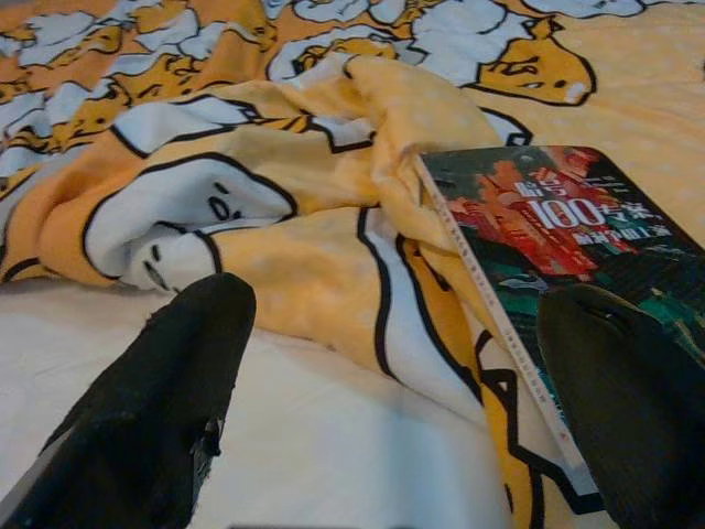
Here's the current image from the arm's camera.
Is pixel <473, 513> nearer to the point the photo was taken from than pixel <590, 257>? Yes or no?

yes

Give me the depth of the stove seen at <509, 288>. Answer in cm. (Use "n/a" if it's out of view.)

n/a

